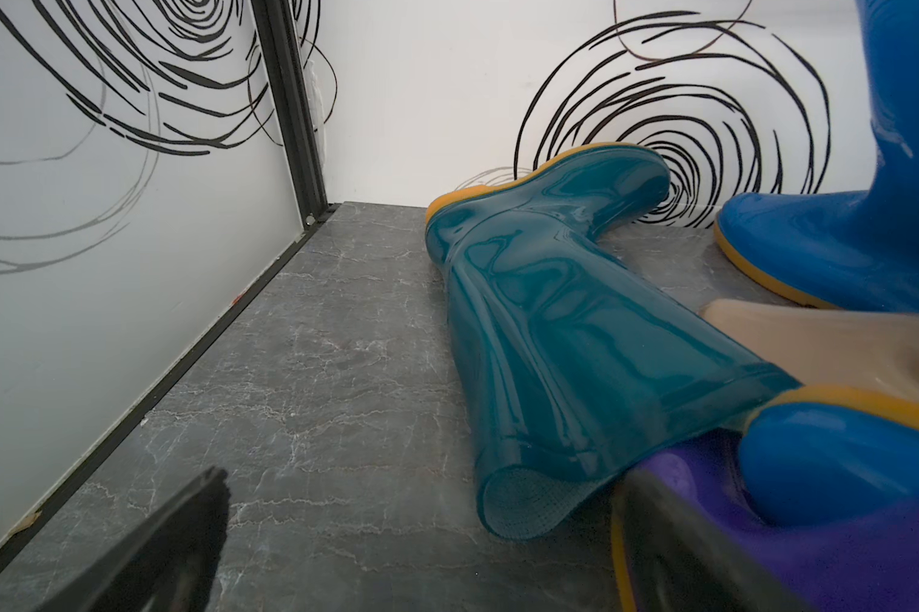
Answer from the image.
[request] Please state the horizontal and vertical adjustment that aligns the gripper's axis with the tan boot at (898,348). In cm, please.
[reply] right 24.2 cm, down 4.7 cm
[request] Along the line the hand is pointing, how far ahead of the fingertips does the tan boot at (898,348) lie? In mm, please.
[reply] 103 mm
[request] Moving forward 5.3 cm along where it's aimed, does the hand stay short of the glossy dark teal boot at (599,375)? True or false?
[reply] true
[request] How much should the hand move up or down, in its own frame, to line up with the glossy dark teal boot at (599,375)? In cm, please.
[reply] down 5.8 cm
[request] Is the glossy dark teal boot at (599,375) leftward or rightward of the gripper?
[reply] right
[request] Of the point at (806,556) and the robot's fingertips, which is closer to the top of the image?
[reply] the robot's fingertips
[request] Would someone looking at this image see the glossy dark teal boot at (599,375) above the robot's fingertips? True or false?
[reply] true
